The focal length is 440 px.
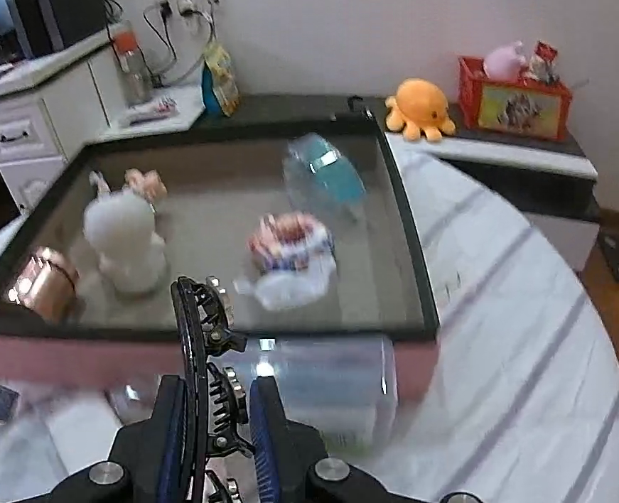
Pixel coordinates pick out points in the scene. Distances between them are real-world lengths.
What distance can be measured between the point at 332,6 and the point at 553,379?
128.5 cm

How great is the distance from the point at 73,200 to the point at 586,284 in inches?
57.41

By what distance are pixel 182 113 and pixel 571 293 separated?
1210 millimetres

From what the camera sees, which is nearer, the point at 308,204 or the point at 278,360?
the point at 278,360

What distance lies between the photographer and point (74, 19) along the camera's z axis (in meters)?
1.064

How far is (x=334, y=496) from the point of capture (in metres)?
0.072

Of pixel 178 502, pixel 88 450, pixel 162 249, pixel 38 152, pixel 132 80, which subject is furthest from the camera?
pixel 132 80

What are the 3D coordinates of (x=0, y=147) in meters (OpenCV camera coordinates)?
(-0.896, -0.334, 1.043)

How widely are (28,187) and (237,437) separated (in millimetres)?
1348

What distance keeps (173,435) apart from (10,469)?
0.189m

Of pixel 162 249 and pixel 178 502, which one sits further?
pixel 162 249

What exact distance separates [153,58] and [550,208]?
135.9 centimetres

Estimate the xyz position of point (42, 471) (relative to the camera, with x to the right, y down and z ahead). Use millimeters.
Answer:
(-142, 123, 187)

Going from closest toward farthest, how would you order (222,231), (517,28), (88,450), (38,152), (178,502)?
(178,502) → (88,450) → (222,231) → (38,152) → (517,28)

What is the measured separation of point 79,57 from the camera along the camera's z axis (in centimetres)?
110.3

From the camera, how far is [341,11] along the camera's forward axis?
1.219m

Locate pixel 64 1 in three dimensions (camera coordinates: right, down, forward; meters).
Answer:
(-0.678, -0.773, 1.005)

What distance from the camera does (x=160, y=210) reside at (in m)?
0.370

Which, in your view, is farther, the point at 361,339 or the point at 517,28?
the point at 517,28

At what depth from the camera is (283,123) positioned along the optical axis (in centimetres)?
37.4

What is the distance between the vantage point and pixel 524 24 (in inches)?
44.61

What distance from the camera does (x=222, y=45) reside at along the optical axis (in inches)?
52.39

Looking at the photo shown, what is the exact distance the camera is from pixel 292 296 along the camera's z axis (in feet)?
0.720
